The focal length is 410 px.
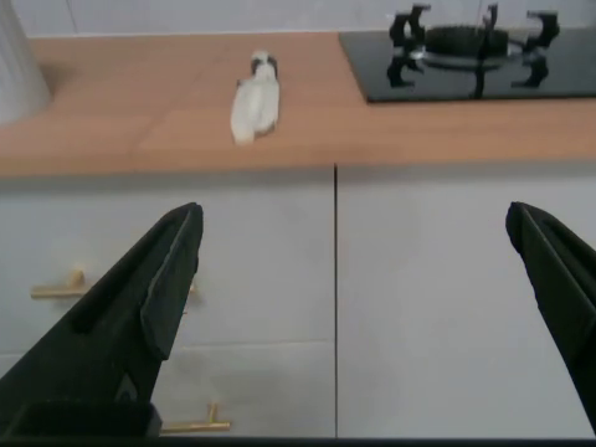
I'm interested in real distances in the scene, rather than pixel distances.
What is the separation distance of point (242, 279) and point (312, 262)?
2.86 inches

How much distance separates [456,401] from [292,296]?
32.1 centimetres

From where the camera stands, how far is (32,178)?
33.9cm

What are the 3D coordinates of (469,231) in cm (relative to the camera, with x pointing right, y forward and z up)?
(16.6, 37.7, -0.8)

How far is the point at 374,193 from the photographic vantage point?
0.352m

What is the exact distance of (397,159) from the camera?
0.321 meters

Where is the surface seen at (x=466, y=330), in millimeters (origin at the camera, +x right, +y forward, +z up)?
(200, 465, -127)

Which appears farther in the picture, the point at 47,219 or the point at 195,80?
the point at 195,80

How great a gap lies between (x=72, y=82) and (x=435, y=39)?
47.3 centimetres

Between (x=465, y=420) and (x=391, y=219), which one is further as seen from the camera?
(x=465, y=420)

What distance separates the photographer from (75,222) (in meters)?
0.366

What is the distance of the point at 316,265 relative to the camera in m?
0.401

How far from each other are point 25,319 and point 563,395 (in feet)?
2.281

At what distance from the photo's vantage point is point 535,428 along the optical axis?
62.0cm

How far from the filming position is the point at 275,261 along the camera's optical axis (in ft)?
1.303

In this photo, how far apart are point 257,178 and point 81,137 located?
0.490 ft

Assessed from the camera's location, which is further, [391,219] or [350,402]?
[350,402]

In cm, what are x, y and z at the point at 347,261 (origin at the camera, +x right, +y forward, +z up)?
(4.9, 39.8, -3.8)

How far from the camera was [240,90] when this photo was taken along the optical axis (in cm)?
40.0

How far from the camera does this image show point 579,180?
34.3cm

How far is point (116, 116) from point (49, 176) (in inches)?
3.35
